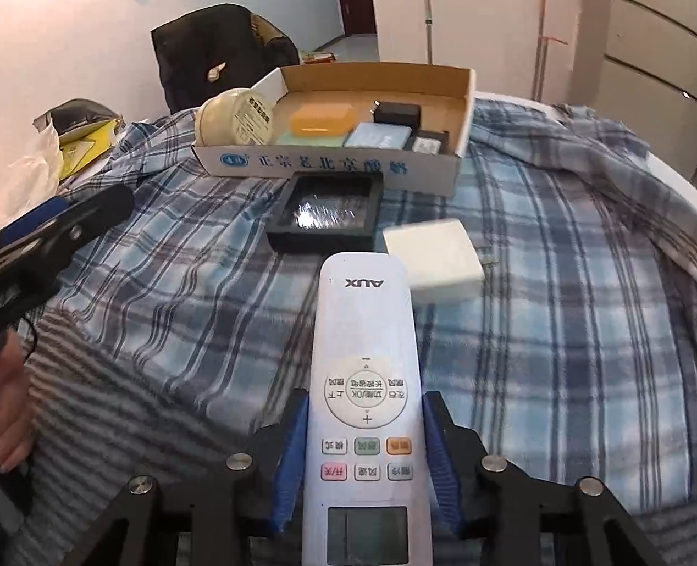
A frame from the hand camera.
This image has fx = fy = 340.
Of the spot at pixel (429, 103) and the spot at pixel (132, 95), which has the smaller depth?
(a) the spot at pixel (429, 103)
(b) the spot at pixel (132, 95)
Answer: a
Could you check which is nearer to the camera, the spot at pixel (403, 465) or the spot at pixel (529, 473)?
(a) the spot at pixel (403, 465)
(b) the spot at pixel (529, 473)
Answer: a
What's the depth of the spot at pixel (203, 262) in this frame?
(a) 12 centimetres
(b) 23 centimetres
Answer: b
What depth would a depth sensor at the camera report for the spot at pixel (505, 62)?
(a) 119 centimetres
(b) 70 centimetres
Answer: a
